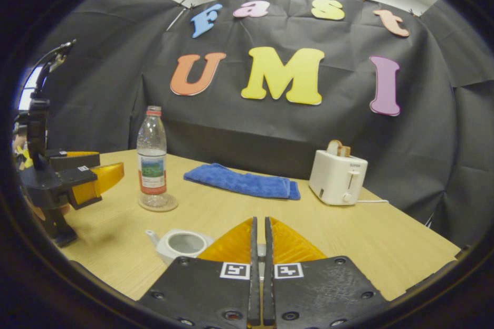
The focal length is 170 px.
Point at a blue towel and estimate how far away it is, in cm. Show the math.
Position in the image: (272, 187)
Opposite edges: (191, 170), (299, 193)
Apparent size = √((299 - 191)² + (193 - 170)²) = 110 px
Physical size ≈ 37.5 cm
Depth = focal length · physical size / apparent size = 170 · 37.5 / 110 = 58.0 cm
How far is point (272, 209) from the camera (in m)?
0.43
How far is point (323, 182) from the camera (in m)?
0.52
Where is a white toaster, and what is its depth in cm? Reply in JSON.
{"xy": [337, 174], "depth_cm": 45.7}
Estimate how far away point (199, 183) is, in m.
0.53
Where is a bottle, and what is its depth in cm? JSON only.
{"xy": [157, 201], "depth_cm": 31.6}
